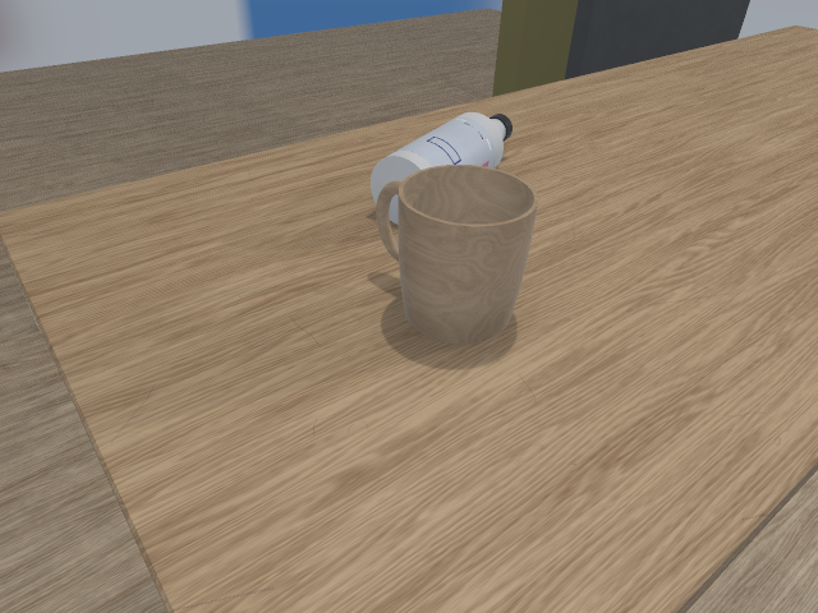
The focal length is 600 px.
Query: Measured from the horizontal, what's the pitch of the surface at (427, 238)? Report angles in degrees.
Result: 89°
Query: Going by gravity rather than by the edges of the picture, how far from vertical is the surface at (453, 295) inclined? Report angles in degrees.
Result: 3°
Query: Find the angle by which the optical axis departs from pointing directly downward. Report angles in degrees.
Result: 54°
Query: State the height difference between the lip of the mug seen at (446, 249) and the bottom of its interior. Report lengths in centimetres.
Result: 9 centimetres
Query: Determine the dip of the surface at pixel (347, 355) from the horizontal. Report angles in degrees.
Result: 0°
